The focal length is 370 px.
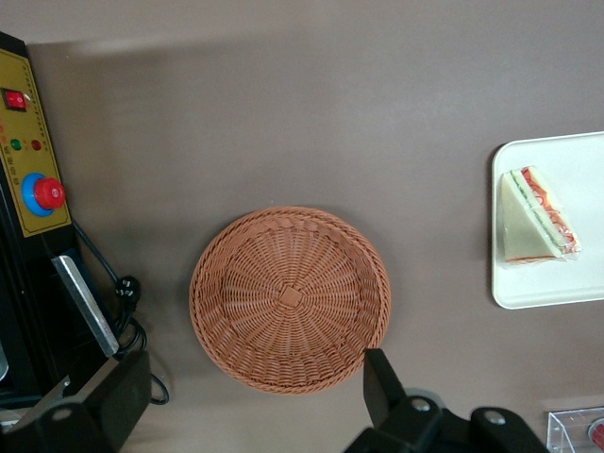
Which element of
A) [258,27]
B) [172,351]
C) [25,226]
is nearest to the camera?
[25,226]

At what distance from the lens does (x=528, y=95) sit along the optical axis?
529 mm

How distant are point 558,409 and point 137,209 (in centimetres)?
78.4

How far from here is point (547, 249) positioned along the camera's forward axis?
0.480 m

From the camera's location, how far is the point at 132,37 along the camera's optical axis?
507mm

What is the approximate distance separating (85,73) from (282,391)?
0.547 m

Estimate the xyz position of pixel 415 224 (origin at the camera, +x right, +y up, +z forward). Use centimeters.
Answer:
(17.2, 1.1, 56.7)

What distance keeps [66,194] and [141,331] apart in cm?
24.1

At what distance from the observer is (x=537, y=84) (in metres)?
0.526

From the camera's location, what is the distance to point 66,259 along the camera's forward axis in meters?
0.473

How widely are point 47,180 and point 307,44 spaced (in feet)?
1.306

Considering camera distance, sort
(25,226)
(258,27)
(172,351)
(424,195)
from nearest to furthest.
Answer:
(25,226) → (258,27) → (424,195) → (172,351)

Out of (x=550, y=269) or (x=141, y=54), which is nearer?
(x=141, y=54)

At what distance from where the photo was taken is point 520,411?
2.098ft

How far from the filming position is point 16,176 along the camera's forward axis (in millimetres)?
447

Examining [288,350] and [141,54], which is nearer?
[141,54]

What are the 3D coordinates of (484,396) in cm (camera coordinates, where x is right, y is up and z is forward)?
(31.3, -28.8, 63.3)

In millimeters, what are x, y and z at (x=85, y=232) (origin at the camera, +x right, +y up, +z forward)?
(-339, -2, 562)

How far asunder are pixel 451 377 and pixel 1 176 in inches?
27.93

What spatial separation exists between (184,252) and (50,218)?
0.184 m

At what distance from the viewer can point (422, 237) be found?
57.2 cm

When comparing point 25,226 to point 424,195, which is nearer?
point 25,226

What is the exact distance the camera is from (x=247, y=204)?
21.90 inches
